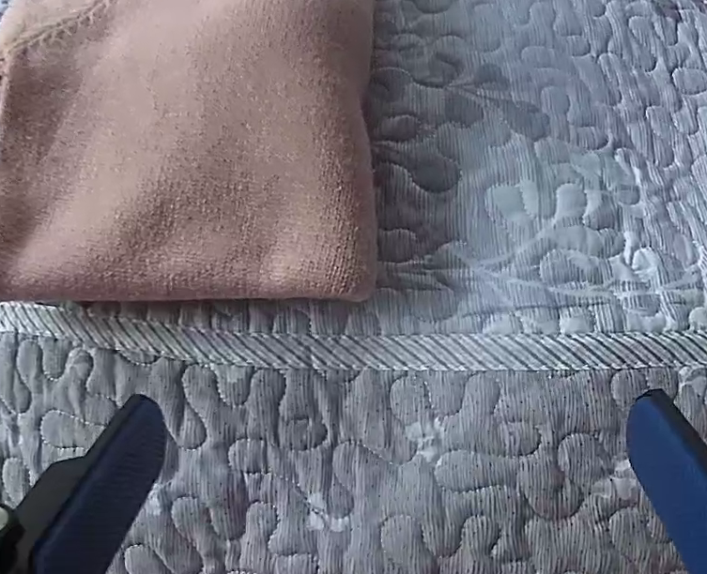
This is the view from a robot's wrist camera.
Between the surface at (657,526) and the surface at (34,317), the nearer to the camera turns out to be the surface at (657,526).
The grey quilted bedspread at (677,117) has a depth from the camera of 11.2 in.
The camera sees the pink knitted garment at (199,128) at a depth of 9.8 in.
